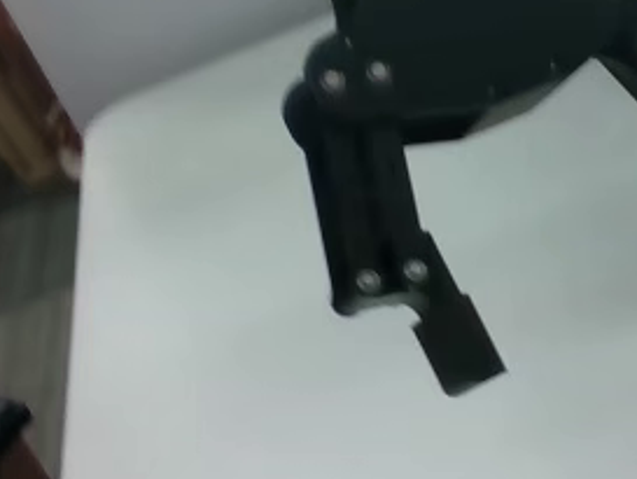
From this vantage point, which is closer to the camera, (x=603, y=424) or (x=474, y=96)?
(x=474, y=96)

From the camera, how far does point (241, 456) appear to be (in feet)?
1.615

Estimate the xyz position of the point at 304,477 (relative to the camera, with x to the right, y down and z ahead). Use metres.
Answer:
(-0.004, 0.078, 0.470)

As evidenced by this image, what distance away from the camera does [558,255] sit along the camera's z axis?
50.5 centimetres

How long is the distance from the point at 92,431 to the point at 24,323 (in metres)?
1.623

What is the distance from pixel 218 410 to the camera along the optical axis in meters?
0.519

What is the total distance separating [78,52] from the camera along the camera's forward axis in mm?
784

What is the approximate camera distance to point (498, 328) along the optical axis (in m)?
0.487

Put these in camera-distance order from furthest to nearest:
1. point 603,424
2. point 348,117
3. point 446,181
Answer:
point 446,181
point 603,424
point 348,117

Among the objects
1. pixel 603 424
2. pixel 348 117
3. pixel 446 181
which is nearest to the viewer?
pixel 348 117

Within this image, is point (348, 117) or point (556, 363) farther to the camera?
point (556, 363)

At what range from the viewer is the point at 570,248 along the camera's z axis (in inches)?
19.83

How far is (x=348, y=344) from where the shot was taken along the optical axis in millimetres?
516

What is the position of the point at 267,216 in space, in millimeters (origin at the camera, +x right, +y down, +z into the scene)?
(-22, -10, 609)

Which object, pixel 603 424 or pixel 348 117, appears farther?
pixel 603 424

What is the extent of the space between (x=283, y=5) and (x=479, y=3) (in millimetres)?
468

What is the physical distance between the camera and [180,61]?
0.789m

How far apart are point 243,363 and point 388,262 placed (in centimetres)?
22.1

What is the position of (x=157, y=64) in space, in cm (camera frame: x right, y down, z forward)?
(-8.9, -9.7, 79.0)

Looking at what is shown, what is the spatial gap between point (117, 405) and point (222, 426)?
55 millimetres

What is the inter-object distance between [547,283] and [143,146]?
0.280m

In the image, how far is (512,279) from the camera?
505 millimetres

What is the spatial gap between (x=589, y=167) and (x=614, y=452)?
15.0 cm
